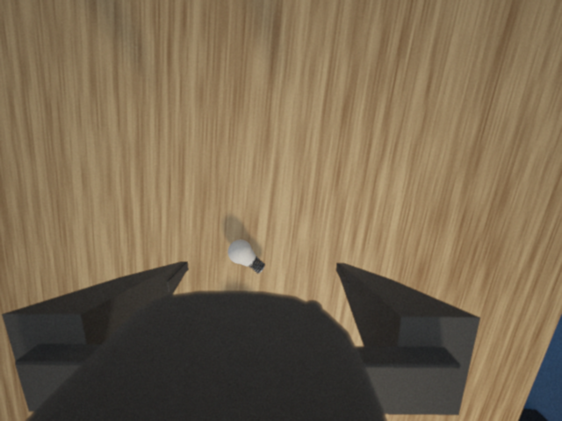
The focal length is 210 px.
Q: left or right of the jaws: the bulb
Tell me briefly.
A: Going by the photo, left.
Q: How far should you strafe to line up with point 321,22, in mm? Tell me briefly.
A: About 41 millimeters right.
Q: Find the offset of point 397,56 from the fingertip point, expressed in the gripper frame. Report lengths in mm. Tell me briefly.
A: Go 100 millimeters right, 136 millimeters up and 81 millimeters forward.
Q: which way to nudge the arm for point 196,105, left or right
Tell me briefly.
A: From what I can see, left.
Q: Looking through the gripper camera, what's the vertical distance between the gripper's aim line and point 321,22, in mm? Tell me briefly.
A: About 160 millimeters up.
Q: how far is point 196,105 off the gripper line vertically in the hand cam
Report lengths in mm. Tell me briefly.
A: Shift 101 millimeters up to line up.
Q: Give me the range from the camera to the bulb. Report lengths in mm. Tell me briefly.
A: The bulb sits about 178 millimeters away.
